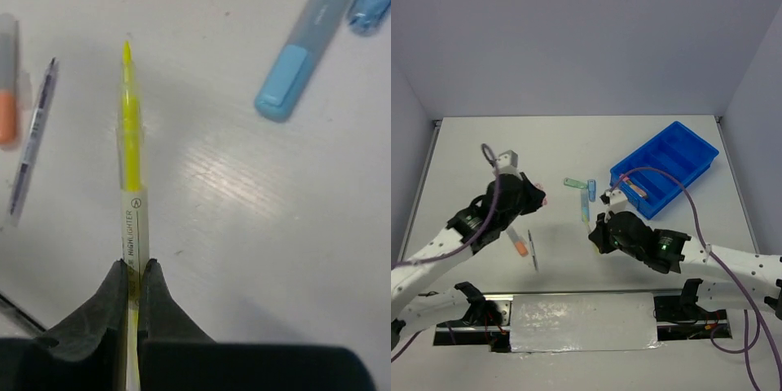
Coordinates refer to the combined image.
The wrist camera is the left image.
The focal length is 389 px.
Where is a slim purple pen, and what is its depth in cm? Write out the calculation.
Position in the image: (31, 136)
Opposite edges: (10, 224), (55, 60)
Apparent size = sqrt((55 - 10)^2 + (224 - 60)^2) = 170 px
Actual size: about 14.6 cm
Distance from the camera = focal length * actual size / apparent size = 389 * 14.6 / 170 = 33.4 cm
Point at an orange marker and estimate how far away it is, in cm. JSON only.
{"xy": [1, 92], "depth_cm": 33.2}
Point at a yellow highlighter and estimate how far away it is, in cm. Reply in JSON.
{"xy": [132, 136], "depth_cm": 12.8}
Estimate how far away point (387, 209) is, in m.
0.240
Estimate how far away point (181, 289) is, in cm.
27.9
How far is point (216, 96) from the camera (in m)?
0.281
